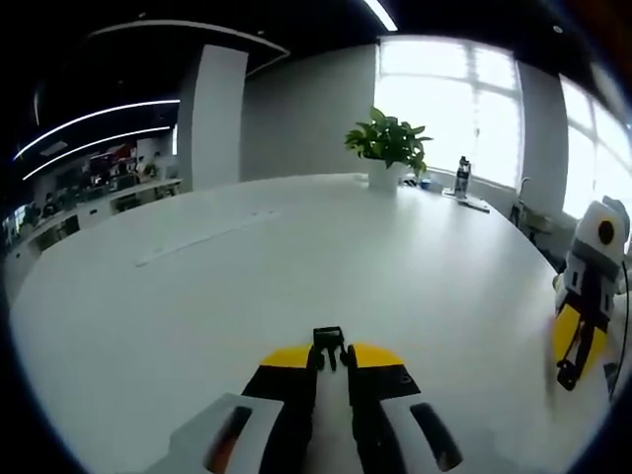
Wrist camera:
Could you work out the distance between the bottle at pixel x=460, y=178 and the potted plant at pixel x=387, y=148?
557 millimeters
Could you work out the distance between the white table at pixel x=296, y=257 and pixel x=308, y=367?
176 millimeters
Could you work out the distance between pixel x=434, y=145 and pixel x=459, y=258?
2151 millimeters
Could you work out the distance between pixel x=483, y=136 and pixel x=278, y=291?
2432 millimeters
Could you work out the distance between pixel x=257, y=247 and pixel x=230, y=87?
2923 millimeters
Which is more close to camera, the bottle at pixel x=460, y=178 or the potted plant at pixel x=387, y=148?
the potted plant
